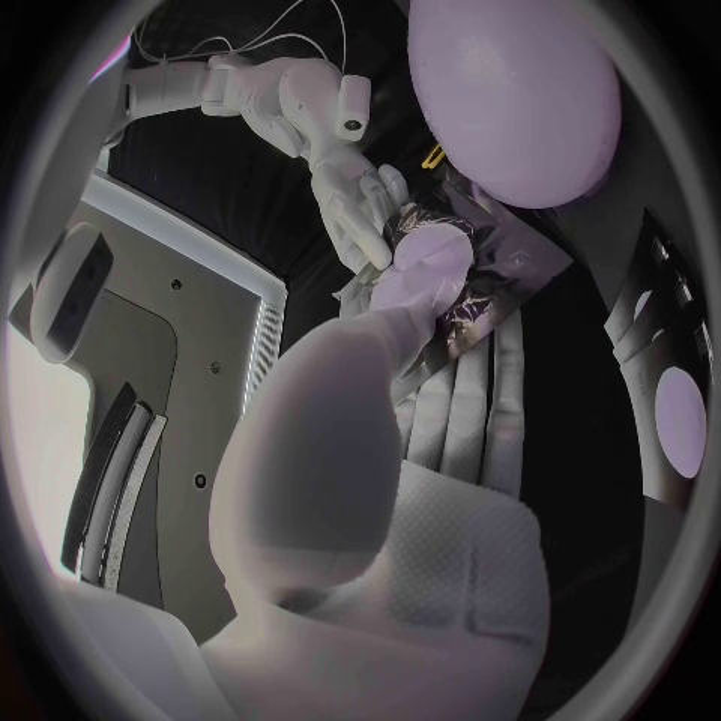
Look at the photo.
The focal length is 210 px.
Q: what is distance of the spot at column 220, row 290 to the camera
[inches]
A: The spot at column 220, row 290 sits about 49.1 inches away.
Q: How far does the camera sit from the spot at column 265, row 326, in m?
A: About 1.464 metres from the camera.
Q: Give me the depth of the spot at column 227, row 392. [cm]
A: Depth: 119.9 centimetres.
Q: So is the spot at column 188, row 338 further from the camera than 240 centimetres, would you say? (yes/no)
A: no
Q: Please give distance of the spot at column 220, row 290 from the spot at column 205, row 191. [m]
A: Around 0.582 metres, point to point.
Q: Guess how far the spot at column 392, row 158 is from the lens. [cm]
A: Depth: 95.1 centimetres.
